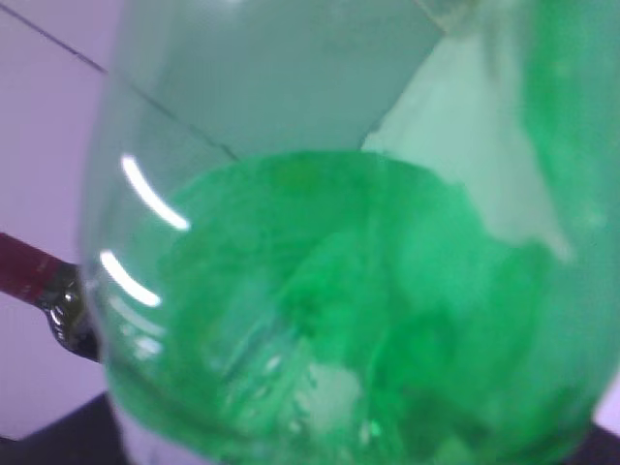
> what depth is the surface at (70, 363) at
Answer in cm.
roughly 47.9 centimetres
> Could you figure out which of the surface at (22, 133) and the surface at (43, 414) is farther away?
the surface at (43, 414)
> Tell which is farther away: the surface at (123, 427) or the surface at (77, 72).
the surface at (77, 72)
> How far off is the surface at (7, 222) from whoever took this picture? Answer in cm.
roughly 40.5 centimetres
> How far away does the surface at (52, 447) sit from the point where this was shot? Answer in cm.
roughly 6.4 centimetres
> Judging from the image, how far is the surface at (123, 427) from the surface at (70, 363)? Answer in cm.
roughly 47.6 centimetres
